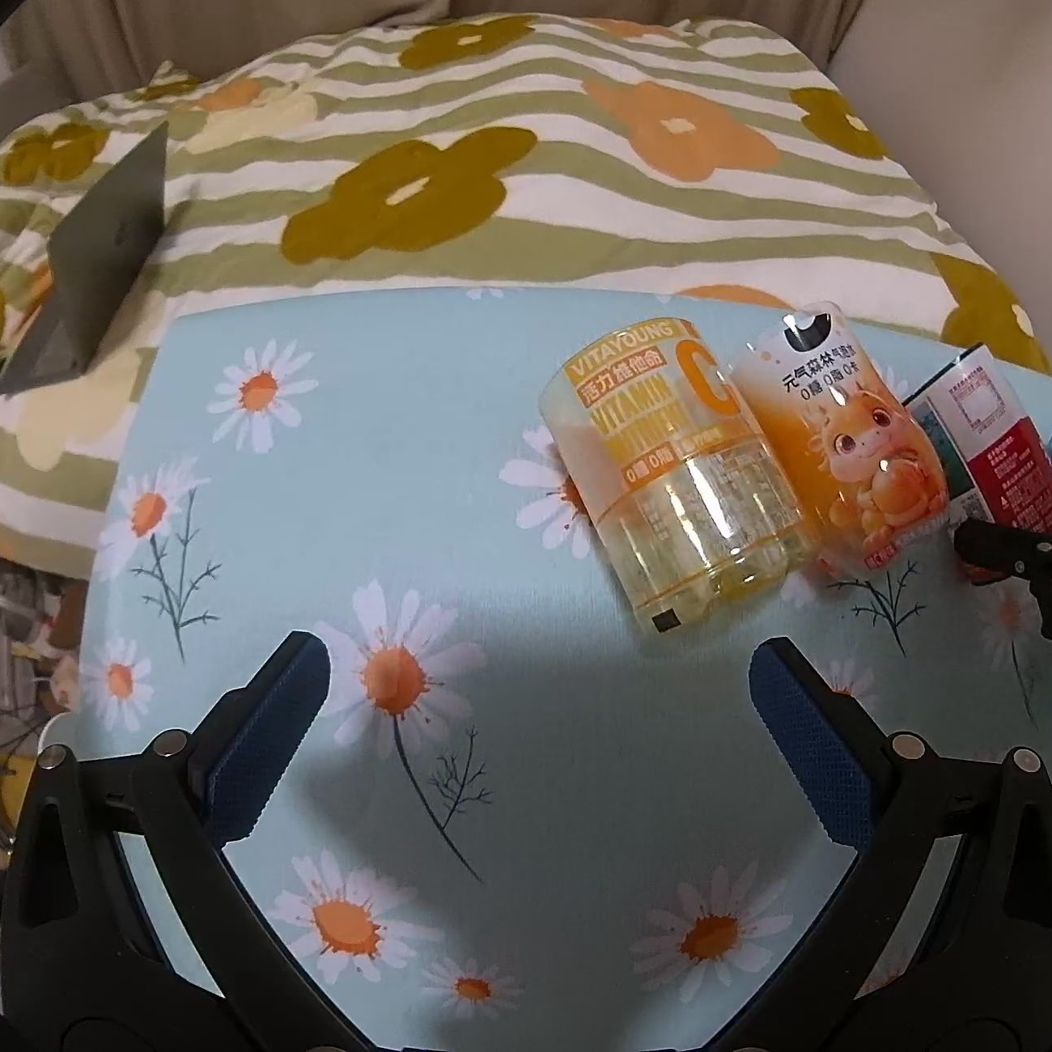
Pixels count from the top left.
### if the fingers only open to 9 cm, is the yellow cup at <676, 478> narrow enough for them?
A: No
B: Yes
B

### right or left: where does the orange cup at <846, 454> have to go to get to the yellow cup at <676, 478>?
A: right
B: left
B

